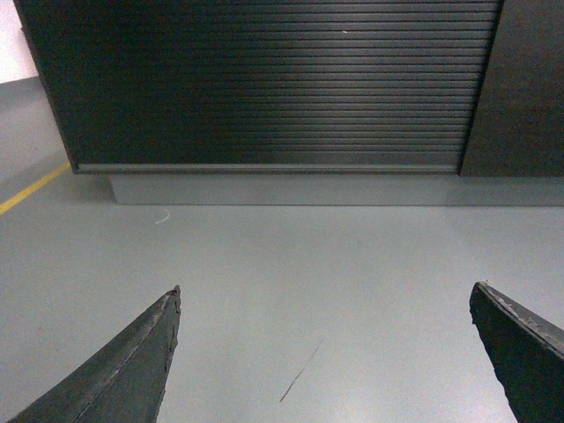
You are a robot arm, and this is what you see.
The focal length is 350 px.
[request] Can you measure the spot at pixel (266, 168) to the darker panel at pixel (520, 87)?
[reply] Approximately 81.3 cm.
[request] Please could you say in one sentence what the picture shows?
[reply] The picture shows two dark gripper fingers over a bare, pale grey surface, with a dark ribbed panel in the background.
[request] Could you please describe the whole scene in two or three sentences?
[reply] A smooth, pale grey floor or surface fills most of the view, with a few thin marks on it and a yellow line at the far left. Across the top is a dark, horizontally ribbed panel with plain dark areas on either side, above a lighter grey strip. Two dark, textured gripper fingers reach in from the lower left and lower right corners.
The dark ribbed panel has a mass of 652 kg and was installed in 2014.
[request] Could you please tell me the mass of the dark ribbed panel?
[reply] 652 kg
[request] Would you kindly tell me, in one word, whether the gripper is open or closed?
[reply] Open
